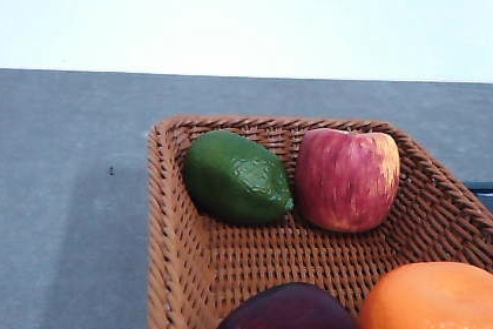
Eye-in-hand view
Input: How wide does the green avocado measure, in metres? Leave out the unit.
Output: 0.056
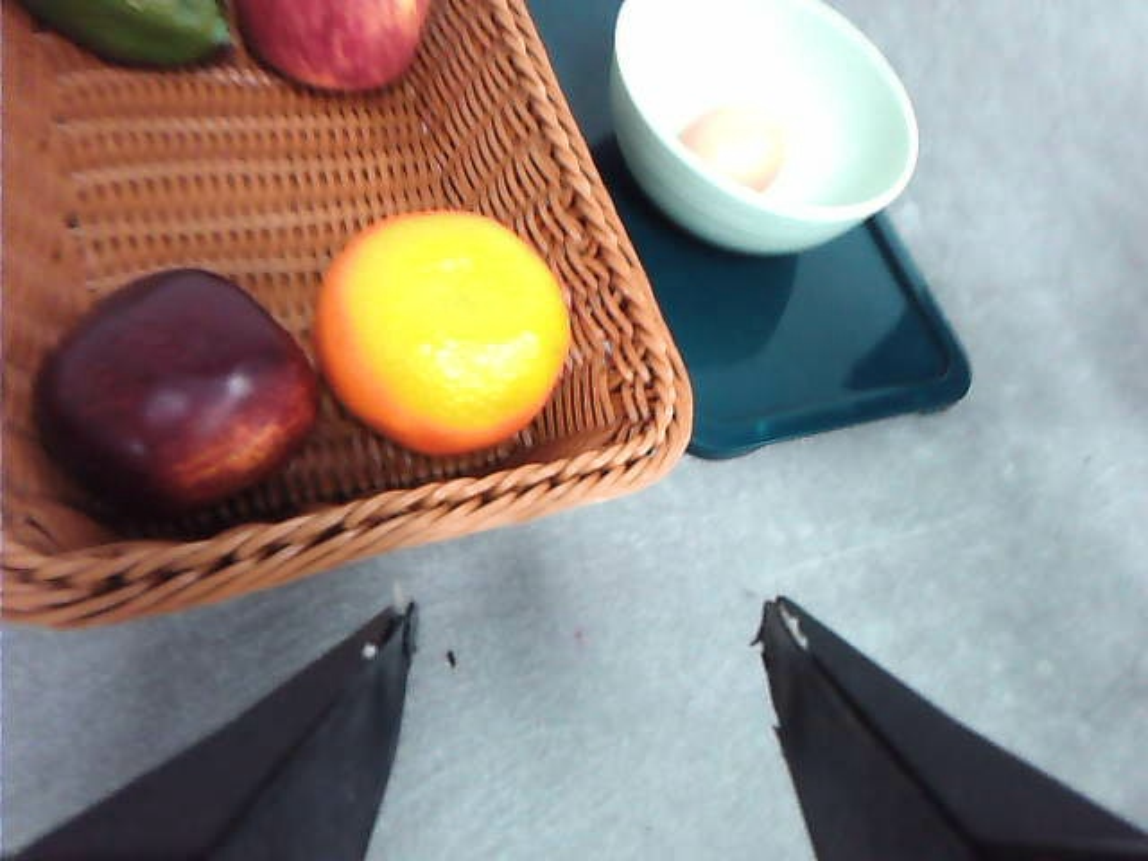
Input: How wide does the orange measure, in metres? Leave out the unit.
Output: 0.072
